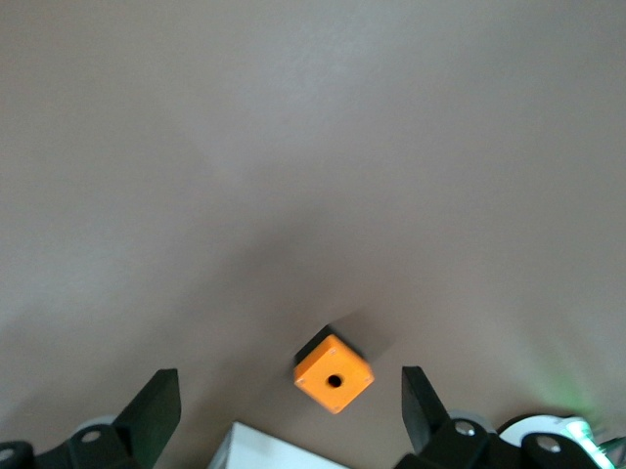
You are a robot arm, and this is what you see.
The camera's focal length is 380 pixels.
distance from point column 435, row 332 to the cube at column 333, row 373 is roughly 17.3 cm
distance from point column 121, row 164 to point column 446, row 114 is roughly 41.1 cm
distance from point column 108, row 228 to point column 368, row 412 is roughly 46.4 cm
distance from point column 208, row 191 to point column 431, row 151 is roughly 29.1 cm
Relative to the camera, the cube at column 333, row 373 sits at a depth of 49.1 cm.
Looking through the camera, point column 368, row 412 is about 58.8 cm away.
